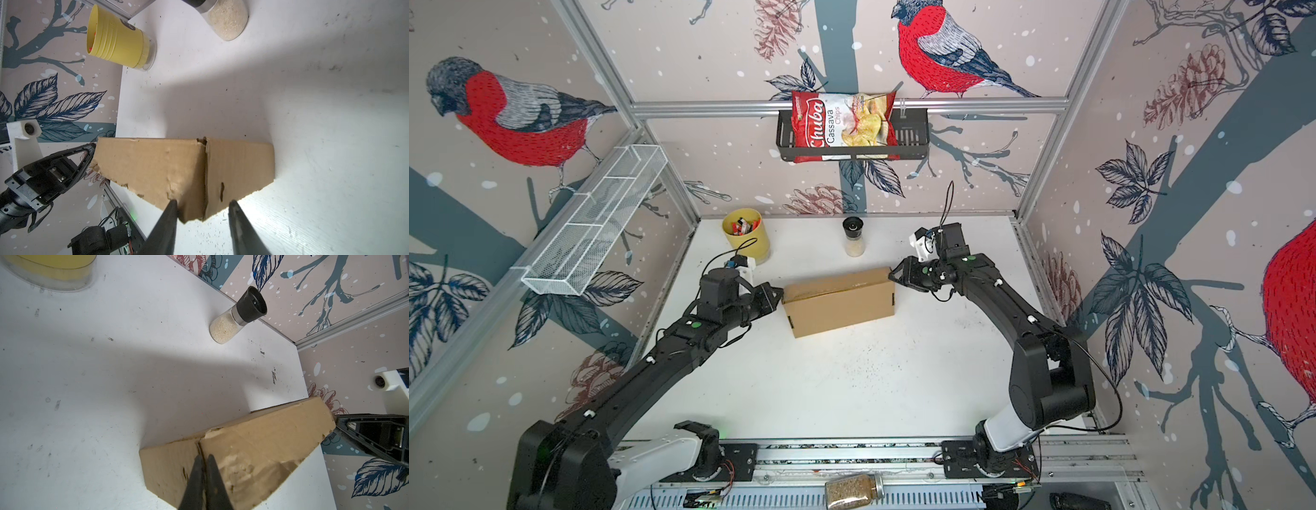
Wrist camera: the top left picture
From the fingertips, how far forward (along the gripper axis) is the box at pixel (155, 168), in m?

0.034 m

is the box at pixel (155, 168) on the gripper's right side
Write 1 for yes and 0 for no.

0

